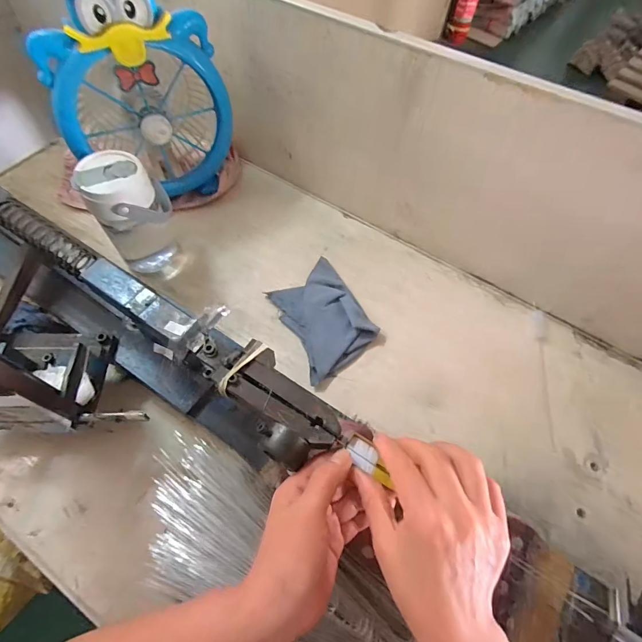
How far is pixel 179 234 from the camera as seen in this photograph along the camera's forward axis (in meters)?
0.611

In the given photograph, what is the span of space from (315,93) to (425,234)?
0.262 metres

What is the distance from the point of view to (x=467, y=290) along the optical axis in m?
0.583

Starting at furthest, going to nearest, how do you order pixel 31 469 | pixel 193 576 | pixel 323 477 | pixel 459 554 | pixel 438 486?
pixel 31 469, pixel 193 576, pixel 323 477, pixel 438 486, pixel 459 554

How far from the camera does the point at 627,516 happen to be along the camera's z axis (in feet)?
1.441

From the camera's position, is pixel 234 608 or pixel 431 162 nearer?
pixel 234 608

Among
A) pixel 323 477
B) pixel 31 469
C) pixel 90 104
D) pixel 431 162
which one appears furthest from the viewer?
pixel 90 104

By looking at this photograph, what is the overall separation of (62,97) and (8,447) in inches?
16.88

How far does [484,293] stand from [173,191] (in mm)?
521

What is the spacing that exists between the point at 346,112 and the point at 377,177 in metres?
0.103

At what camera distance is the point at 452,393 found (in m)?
0.498

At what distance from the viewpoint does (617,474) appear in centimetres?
46.2

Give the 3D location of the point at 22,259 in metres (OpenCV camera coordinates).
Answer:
(-0.366, -0.076, 0.466)

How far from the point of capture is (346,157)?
0.603 meters

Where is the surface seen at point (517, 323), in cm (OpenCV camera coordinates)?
(28.7, 0.3, 55.5)

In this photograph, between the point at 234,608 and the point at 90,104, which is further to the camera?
the point at 90,104

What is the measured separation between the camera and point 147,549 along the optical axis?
40.1 centimetres

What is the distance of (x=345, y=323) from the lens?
20.82 inches

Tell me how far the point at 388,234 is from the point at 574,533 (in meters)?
0.470

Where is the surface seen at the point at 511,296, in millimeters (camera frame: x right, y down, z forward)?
(293, -38, 584)

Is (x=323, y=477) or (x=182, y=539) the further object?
(x=182, y=539)

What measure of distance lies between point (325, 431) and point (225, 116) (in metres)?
0.504

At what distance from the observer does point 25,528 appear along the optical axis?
1.341 feet
